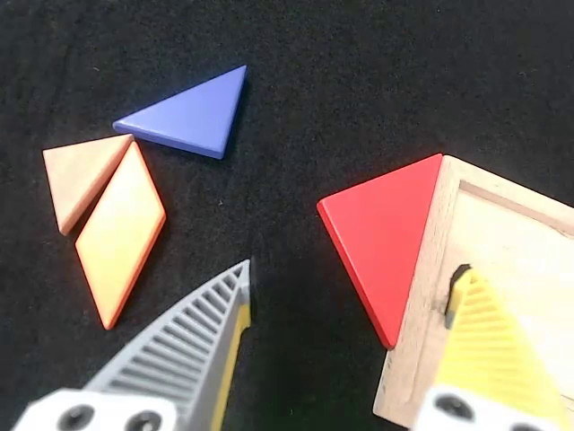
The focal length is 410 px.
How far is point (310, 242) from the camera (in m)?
0.180
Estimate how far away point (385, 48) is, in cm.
22.5
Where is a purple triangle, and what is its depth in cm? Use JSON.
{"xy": [192, 118], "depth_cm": 18.4}
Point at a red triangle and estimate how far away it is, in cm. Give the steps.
Position in the image: (382, 234)
Edges: (326, 229), (418, 252)
Size in the image = sqrt((418 - 326)**2 + (252 - 229)**2) = 95 px
Actual size ~ 4.0 cm
Distance from the camera = focal length * actual size / size in the image = 410 * 4.0 / 95 = 17.3 cm
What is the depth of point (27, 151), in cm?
17.2
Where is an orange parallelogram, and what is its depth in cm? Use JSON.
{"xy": [119, 228], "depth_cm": 16.1}
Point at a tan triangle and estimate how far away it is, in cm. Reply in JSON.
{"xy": [79, 171], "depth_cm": 16.6}
